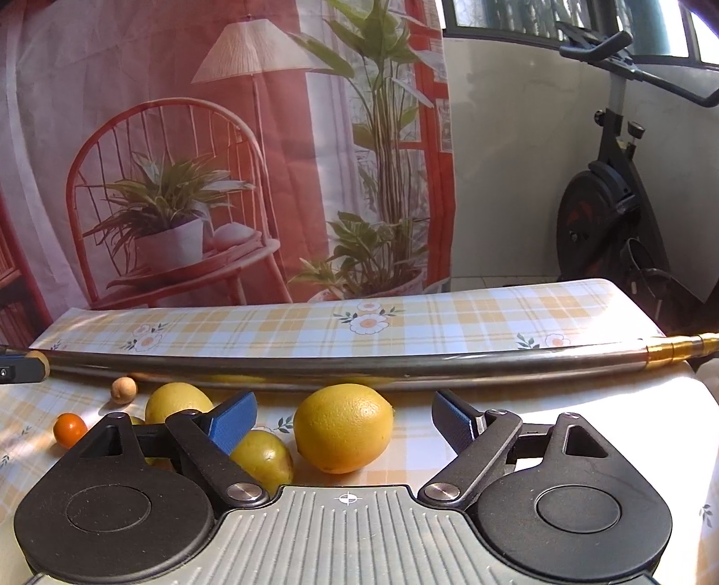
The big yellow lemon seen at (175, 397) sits 20.5 cm from the camera.
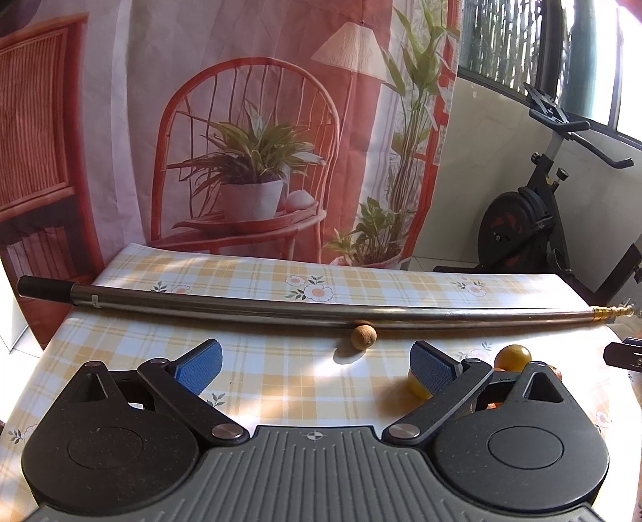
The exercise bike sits 105.5 cm from the camera.
